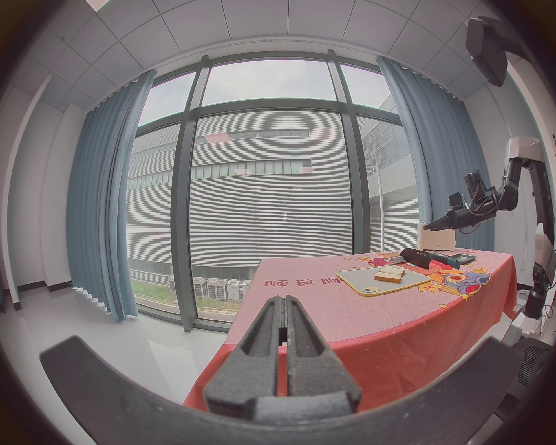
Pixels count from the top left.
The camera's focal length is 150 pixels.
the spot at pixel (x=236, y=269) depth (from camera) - 47 in.
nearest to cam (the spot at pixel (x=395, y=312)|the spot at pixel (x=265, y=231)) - The spot at pixel (x=395, y=312).
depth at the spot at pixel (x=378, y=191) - 42 in.
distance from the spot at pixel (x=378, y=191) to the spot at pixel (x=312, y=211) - 23 in.
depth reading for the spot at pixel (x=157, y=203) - 46 in.
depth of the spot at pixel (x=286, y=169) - 47 in.
